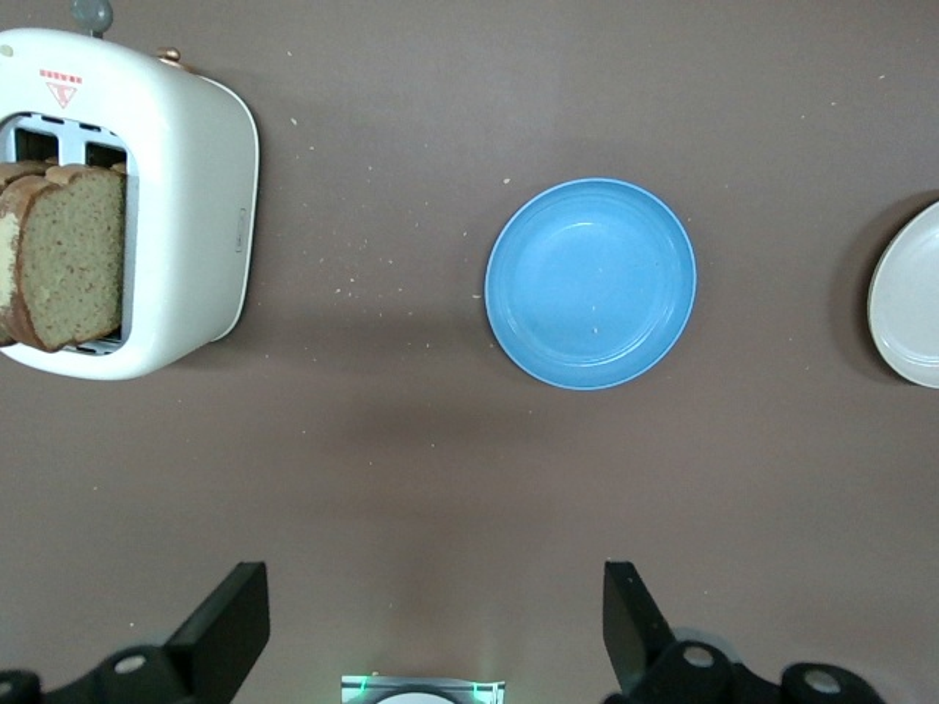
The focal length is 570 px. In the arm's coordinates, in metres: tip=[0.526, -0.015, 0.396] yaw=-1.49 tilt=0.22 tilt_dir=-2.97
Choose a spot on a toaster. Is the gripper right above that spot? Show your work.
Toaster: at (93, 101)
Where the gripper would land: (454, 296)
Error right in the image ~ -0.216 m
Error up in the image ~ 0.161 m
Image right, in the arm's axes = (cos(yaw), sin(yaw)) = (cos(-1.49), sin(-1.49)) = (0.081, -0.997)
Image up, in the arm's axes = (-sin(yaw), cos(yaw)) = (0.997, 0.081)
Move = error right * image right + error up * image up = -0.216 * (0.081, -0.997) + 0.161 * (0.997, 0.081) = (0.143, 0.228) m
New position = tip + move = (0.526, -0.015) + (0.143, 0.228) = (0.669, 0.213) m
Distance to move = sqrt(0.143**2 + 0.228**2) = 0.269 m
Lined up (within 0.02 m)? 0.269 >= 0.02, so no
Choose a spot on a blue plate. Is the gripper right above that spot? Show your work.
Blue plate: at (592, 277)
Where the gripper would land: (454, 296)
Error right in the image ~ 0.132 m
Error up in the image ~ 0.016 m
Image right, in the arm's axes = (cos(yaw), sin(yaw)) = (cos(-1.49), sin(-1.49)) = (0.081, -0.997)
Image up, in the arm's axes = (-sin(yaw), cos(yaw)) = (0.997, 0.081)
Move = error right * image right + error up * image up = 0.132 * (0.081, -0.997) + 0.016 * (0.997, 0.081) = (0.027, -0.130) m
New position = tip + move = (0.526, -0.015) + (0.027, -0.130) = (0.553, -0.145) m
Distance to move = sqrt(0.027**2 + (-0.130)**2) = 0.133 m
Lined up (within 0.02 m)? 0.133 >= 0.02, so no
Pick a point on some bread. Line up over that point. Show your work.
Bread: at (60, 219)
Where the gripper would land: (454, 296)
Error right in the image ~ -0.220 m
Error up in the image ~ 0.093 m
Image right, in the arm's axes = (cos(yaw), sin(yaw)) = (cos(-1.49), sin(-1.49)) = (0.081, -0.997)
Image up, in the arm's axes = (-sin(yaw), cos(yaw)) = (0.997, 0.081)
Move = error right * image right + error up * image up = -0.220 * (0.081, -0.997) + 0.093 * (0.997, 0.081) = (0.075, 0.227) m
New position = tip + move = (0.526, -0.015) + (0.075, 0.227) = (0.601, 0.212) m
Distance to move = sqrt(0.075**2 + 0.227**2) = 0.239 m
Lined up before the move (within 0.02 m)? 0.239 >= 0.02, so no
